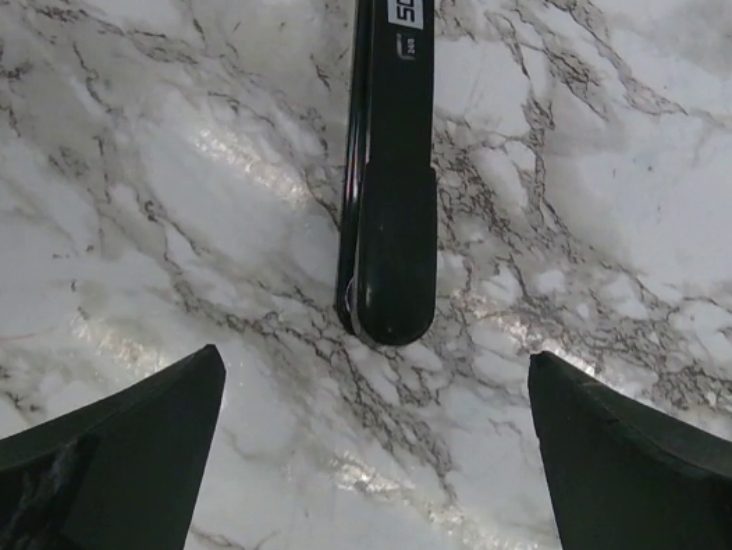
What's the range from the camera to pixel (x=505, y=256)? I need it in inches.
10 in
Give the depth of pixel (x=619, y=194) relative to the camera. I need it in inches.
10 in
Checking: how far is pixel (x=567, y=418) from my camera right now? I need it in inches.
4 in
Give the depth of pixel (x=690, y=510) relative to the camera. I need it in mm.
65 mm
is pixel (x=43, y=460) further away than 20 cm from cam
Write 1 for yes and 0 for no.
0
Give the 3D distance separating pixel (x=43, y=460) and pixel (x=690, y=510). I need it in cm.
9 cm
